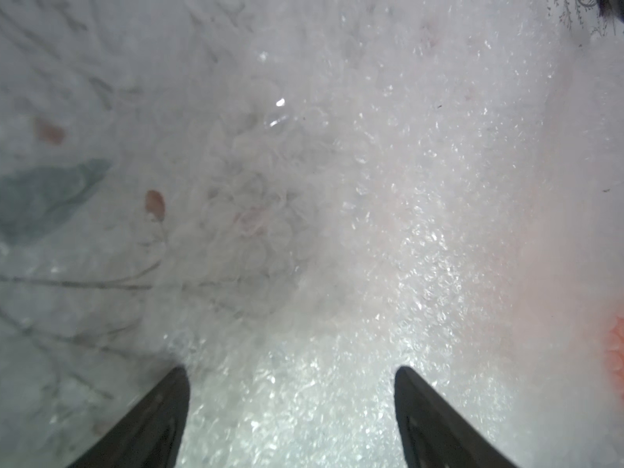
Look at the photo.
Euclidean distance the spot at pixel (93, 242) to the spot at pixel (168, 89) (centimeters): 4.7
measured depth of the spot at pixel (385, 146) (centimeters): 12.2
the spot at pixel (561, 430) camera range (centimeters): 35.0
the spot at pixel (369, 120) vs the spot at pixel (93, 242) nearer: spot at pixel (93, 242)
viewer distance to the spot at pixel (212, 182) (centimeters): 8.5
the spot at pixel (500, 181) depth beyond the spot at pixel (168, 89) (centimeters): 10.2
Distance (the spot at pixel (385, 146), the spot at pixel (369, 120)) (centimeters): 1.4
